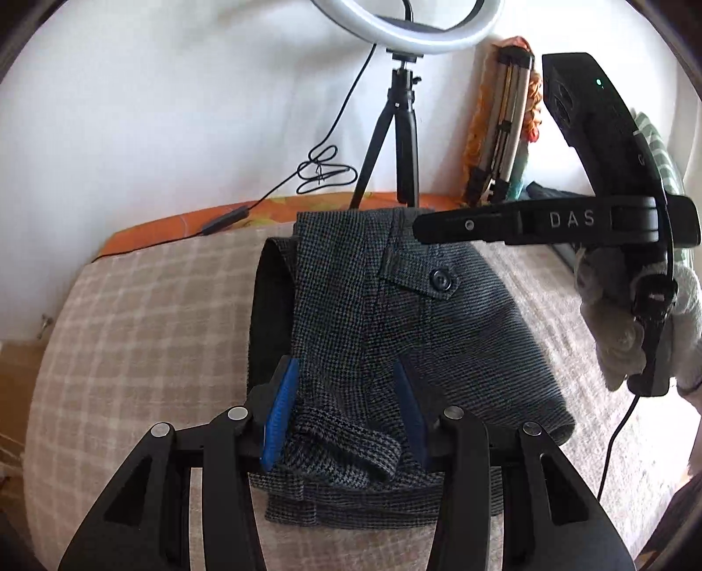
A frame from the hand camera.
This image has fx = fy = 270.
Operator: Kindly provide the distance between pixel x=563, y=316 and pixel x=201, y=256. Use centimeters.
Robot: 44.3 cm
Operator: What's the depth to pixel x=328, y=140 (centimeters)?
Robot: 34.9 cm
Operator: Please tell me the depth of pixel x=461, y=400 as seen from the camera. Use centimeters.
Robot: 14.7 cm
